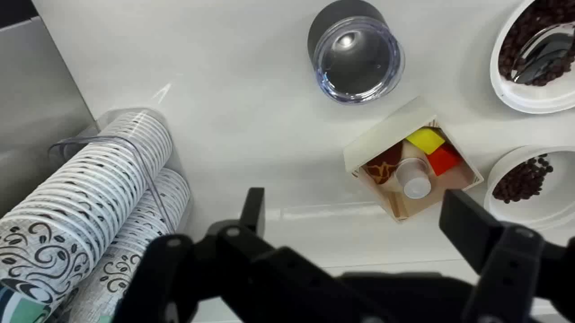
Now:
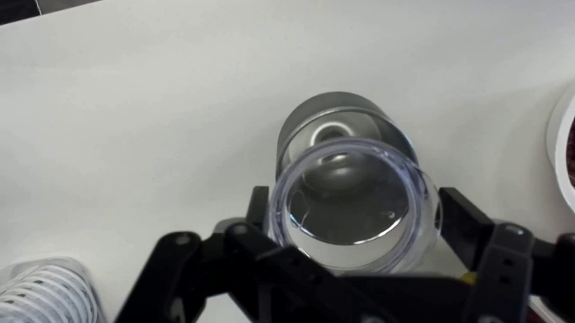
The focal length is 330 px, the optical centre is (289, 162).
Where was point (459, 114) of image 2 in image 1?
[437, 20]
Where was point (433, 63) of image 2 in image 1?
out of view
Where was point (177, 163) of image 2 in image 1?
[232, 43]
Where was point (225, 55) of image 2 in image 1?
out of view
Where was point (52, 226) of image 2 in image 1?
[138, 84]
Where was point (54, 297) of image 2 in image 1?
[149, 132]
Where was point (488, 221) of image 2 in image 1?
on the gripper
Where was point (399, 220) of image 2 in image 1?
[384, 87]
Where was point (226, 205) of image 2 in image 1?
[265, 76]
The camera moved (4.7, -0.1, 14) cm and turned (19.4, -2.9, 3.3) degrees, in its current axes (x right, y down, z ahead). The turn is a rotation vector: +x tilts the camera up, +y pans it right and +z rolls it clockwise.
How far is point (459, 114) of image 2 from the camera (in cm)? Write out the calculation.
In image 1: (437, 20)
Lens distortion: small
Without the rotation = (437, 20) rotated by (-19.4, 2.9, -3.3) degrees = (439, 130)
Shift in x = 439 - 459 = -20 px
Pixels from centre = 439 - 289 = 150 px
Depth = (focal length · move right - pixels from centre · move ahead) / shift = (330 · 4.7 - 150 · 14) / (-20) = (1551 - 2100) / (-20) = -549 / (-20) = 27.4 cm
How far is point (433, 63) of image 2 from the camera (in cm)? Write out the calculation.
In image 1: out of view, so can't triangulate
Depth ≈ 26.6 cm
